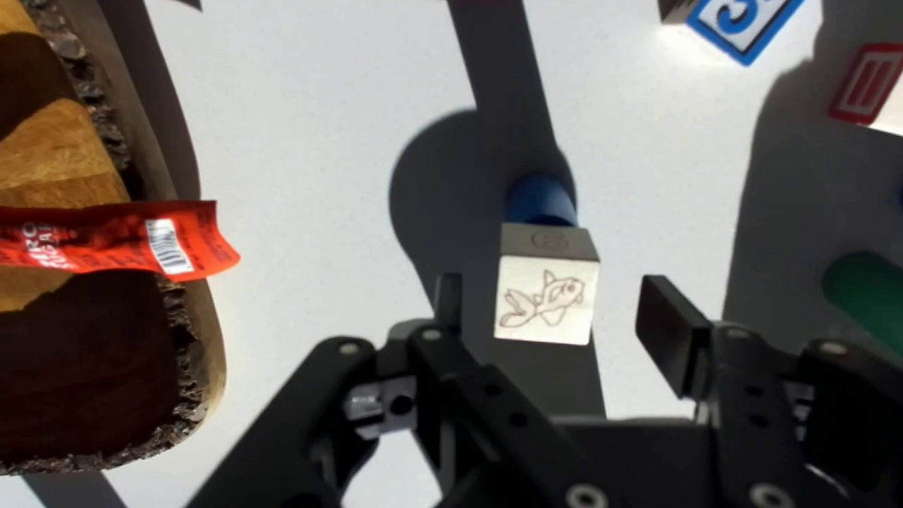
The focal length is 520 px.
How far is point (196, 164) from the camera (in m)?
0.249
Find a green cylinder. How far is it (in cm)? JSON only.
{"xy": [863, 279], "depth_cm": 22.4}
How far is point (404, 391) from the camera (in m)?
0.116
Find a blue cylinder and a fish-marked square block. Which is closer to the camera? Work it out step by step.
Blue cylinder: pixel (537, 202), depth ≈ 20.6 cm
Fish-marked square block: pixel (550, 258), depth ≈ 15.5 cm
Depths: 15.5 < 20.6
Closer to the camera: fish-marked square block
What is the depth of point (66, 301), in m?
0.265
